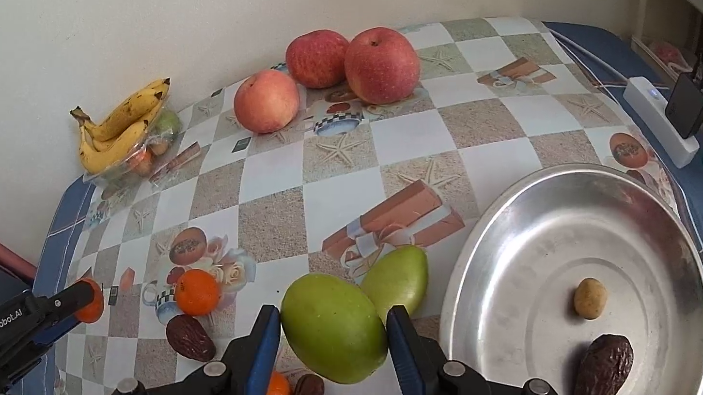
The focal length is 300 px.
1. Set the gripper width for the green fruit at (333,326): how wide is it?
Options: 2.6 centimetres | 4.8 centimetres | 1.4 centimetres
4.8 centimetres
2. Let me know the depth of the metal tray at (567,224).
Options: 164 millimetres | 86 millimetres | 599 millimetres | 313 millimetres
164 millimetres
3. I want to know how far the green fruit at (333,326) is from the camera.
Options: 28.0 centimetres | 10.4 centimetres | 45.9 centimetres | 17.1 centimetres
10.4 centimetres
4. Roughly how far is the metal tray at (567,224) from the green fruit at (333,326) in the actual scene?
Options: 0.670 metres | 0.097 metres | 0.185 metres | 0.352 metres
0.185 metres
